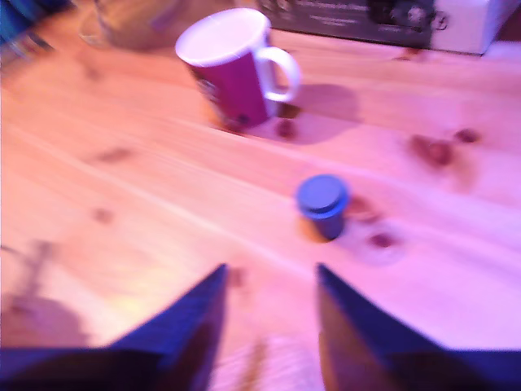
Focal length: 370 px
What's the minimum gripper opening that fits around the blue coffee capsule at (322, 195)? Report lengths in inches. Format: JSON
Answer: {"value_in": 1.5}
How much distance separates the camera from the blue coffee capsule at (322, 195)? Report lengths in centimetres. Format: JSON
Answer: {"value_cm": 24.4}
